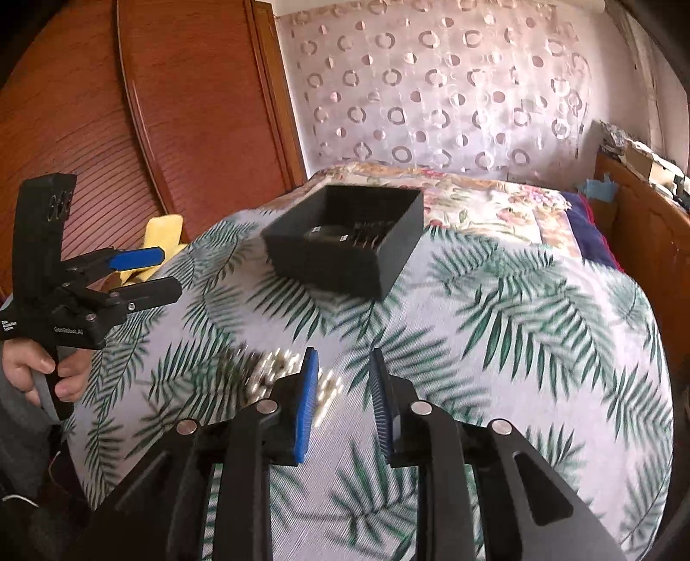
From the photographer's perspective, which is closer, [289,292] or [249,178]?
[289,292]

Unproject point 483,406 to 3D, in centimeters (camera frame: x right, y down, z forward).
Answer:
(9.0, 7.5, 14.4)

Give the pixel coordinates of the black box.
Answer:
(345,241)

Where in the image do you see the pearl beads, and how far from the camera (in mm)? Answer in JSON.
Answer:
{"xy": [276, 367], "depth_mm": 184}

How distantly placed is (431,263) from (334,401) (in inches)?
6.58

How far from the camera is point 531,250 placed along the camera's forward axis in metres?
0.25

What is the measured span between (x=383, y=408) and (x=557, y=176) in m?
2.22

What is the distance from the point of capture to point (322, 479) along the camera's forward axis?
5.07 inches

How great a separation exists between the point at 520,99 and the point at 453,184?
1.06m

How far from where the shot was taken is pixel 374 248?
19.3 centimetres

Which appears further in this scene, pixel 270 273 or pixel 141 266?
pixel 270 273

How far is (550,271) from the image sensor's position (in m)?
0.22

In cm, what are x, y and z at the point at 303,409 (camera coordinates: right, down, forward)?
(-1.3, 3.8, 7.9)

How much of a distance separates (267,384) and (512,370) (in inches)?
6.92

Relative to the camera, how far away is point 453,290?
0.23 m

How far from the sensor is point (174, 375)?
20.2 cm

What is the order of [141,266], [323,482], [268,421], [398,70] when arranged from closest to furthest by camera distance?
[268,421] → [323,482] → [141,266] → [398,70]

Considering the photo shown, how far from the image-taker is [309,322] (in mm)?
228

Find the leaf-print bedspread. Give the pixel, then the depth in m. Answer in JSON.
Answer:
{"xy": [495, 345], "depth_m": 0.175}

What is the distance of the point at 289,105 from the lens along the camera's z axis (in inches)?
73.27
